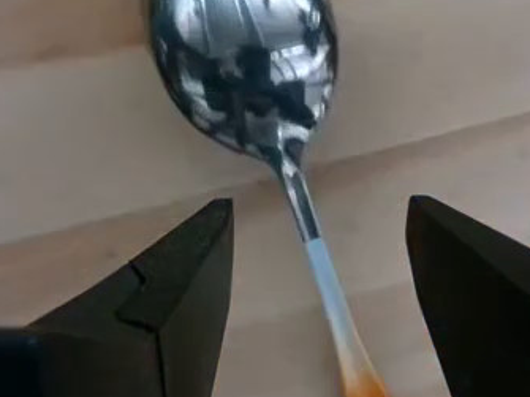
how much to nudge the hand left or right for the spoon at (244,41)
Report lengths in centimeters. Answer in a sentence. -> Relative to the jaws, the side-to-side position of the spoon at (244,41) is 1.7 centimeters to the left.
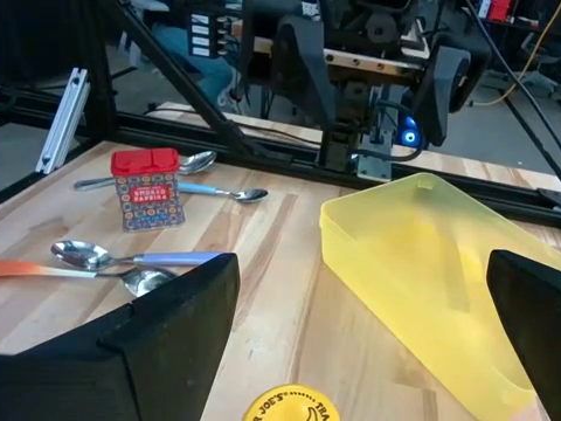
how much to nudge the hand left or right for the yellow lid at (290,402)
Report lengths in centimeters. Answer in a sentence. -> Relative to the jaws, the side-to-side position of the yellow lid at (290,402) is 3.4 centimeters to the left.
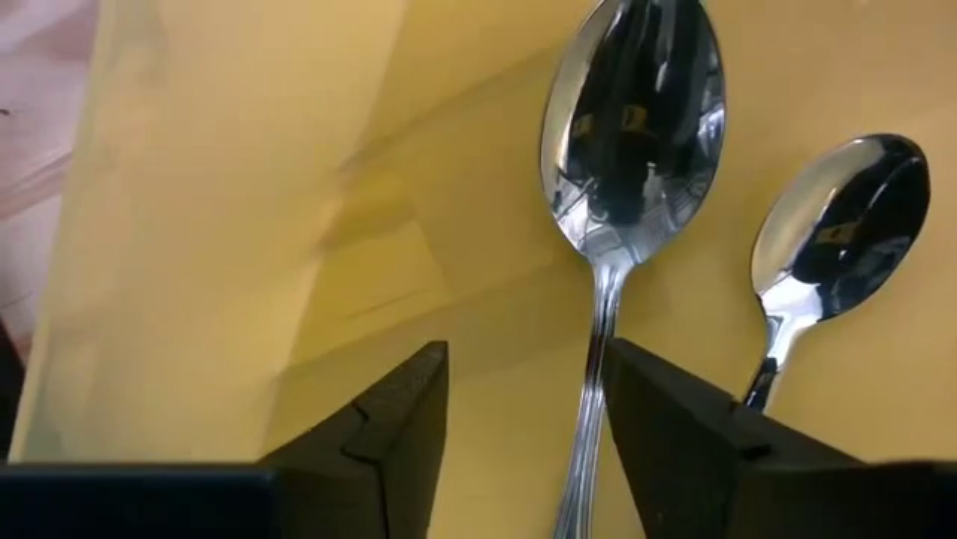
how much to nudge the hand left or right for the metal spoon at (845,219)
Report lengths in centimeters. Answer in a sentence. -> Relative to the jaws, the side-to-side position of the metal spoon at (845,219) is 6.5 centimeters to the right.
